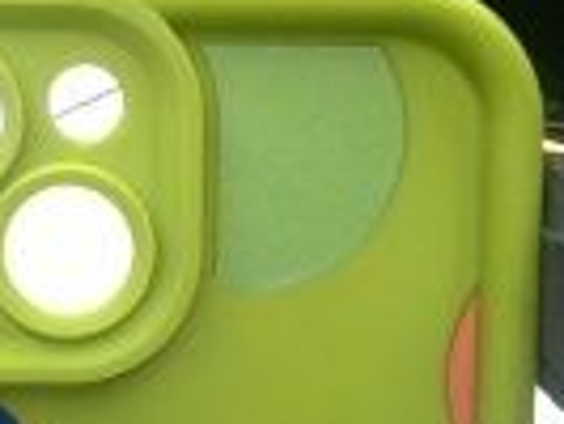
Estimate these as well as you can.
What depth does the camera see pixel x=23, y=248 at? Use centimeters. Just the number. 8.8
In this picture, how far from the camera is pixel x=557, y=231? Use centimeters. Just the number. 9.6
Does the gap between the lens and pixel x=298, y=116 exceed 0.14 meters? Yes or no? no
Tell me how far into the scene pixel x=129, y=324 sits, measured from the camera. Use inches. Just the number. 3.5
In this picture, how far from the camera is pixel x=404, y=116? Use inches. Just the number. 3.8
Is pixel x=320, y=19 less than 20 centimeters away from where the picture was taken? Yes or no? yes
